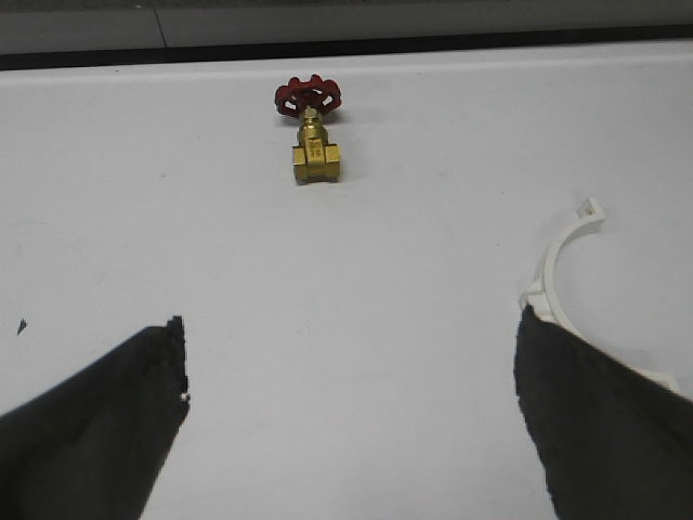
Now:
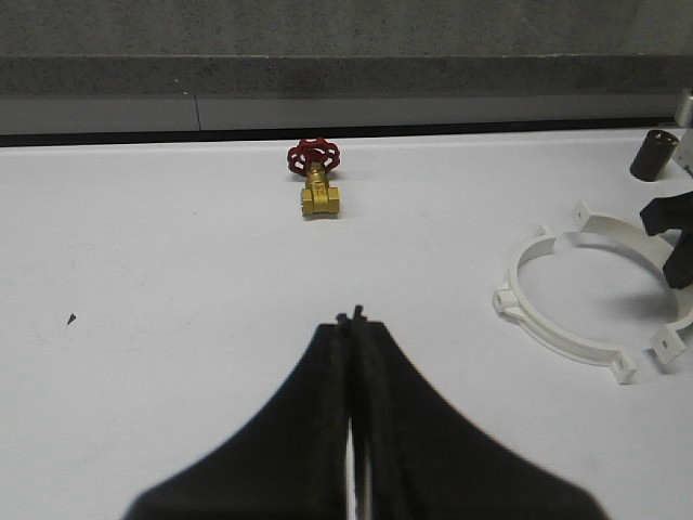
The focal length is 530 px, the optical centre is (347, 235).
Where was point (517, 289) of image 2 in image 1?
[550, 292]
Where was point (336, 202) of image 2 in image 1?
[335, 164]
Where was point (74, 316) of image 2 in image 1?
[24, 323]
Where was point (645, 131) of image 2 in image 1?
out of view
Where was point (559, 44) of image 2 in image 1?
out of view
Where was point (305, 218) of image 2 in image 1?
[298, 182]
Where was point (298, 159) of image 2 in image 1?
[288, 99]
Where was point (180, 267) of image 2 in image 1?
[145, 255]
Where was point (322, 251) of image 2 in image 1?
[317, 231]
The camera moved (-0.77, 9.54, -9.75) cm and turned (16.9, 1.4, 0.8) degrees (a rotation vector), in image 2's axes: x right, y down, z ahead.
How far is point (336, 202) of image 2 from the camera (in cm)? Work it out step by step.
In image 1: (335, 164)
Lens distortion: small
Without the rotation = (335, 164) rotated by (-16.9, -1.4, -0.8) degrees = (322, 322)
Shift in y = 322 - 202 = 120 px
Pixels from centre = 322 - 235 = 87 px
Depth = (focal length × move down - pixels from centre × move ahead) / shift = (530 × 9.54 - 87 × (-9.75)) / 120 = (5056.2 - (-848.25)) / 120 = 5904.45 / 120 = 49.2 cm
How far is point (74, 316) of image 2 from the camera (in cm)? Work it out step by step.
In image 1: (24, 323)
Lens distortion: small
Without the rotation = (24, 323) rotated by (-16.9, -1.4, -0.8) degrees = (-26, 506)
Shift in y = 506 - 316 = 190 px
Pixels from centre = 506 - 235 = 271 px
Depth = (focal length × move down - pixels from centre × move ahead) / shift = (530 × 9.54 - 271 × (-9.75)) / 190 = (5056.2 - (-2642.25)) / 190 = 7698.45 / 190 = 40.5 cm
